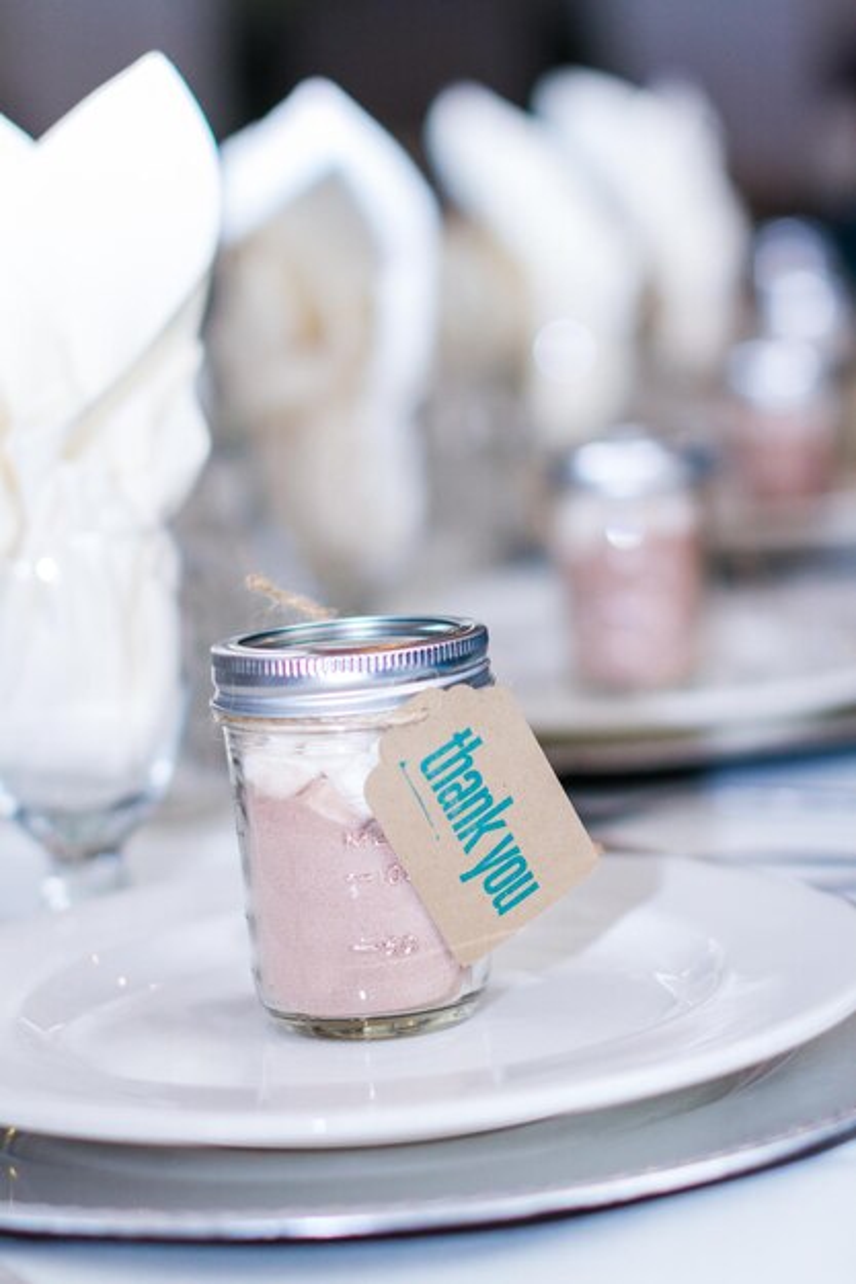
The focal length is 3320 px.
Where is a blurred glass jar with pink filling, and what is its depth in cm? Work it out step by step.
Location: (631, 558)
Endpoints: (625, 427), (637, 690)
Size in the image = √((637 - 625)² + (690 - 427)²) = 263 px
Physical size ≈ 10.4 cm
Distance = focal length · physical size / size in the image = 3320 · 10.4 / 263 = 131.3 cm
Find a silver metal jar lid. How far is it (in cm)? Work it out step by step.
Location: (345, 665)
Endpoints: (214, 681), (487, 645)
Size in the image = √((487 - 214)² + (681 - 645)²) = 275 px
Physical size ≈ 6.6 cm
Distance = focal length · physical size / size in the image = 3320 · 6.6 / 275 = 79.7 cm
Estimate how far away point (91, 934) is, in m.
0.880
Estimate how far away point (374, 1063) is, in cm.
78.6
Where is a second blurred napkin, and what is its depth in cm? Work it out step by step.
Location: (331, 331)
Endpoints: (310, 81), (352, 606)
Size in the image = √((352 - 310)² + (606 - 81)²) = 527 px
Physical size ≈ 21.9 cm
Distance = focal length · physical size / size in the image = 3320 · 21.9 / 527 = 138.0 cm
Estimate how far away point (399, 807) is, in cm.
79.4
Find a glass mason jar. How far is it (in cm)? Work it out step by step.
Location: (327, 821)
Endpoints: (327, 620), (352, 1034)
Size in the image = √((352 - 327)² + (1034 - 620)²) = 415 px
Physical size ≈ 10.1 cm
Distance = focal length · physical size / size in the image = 3320 · 10.1 / 415 = 80.8 cm
